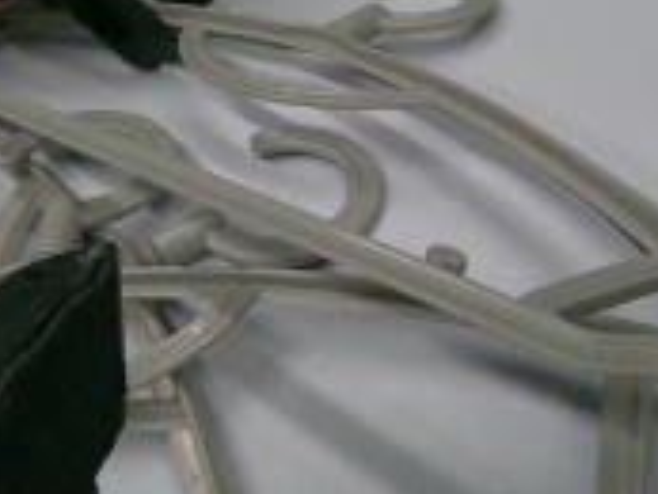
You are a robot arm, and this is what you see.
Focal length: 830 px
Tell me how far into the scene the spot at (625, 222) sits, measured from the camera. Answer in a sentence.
The distance from the camera to the spot at (625, 222) is 246 millimetres.
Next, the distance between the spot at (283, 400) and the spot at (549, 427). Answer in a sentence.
The 3D distance between the spot at (283, 400) and the spot at (549, 427) comes to 71 millimetres.
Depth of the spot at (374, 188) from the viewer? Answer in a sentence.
Measured from the camera, the spot at (374, 188) is 274 millimetres away.
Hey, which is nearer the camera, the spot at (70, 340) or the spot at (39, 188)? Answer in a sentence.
Of the spot at (70, 340) and the spot at (39, 188), the one in front from the camera's view is the spot at (70, 340).
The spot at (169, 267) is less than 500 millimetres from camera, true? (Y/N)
Y.
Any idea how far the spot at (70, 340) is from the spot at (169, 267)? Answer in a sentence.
The straight-line distance between the spot at (70, 340) and the spot at (169, 267) is 172 millimetres.
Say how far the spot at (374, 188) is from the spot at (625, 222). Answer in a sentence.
Taking depth into account, the spot at (374, 188) and the spot at (625, 222) are 80 millimetres apart.
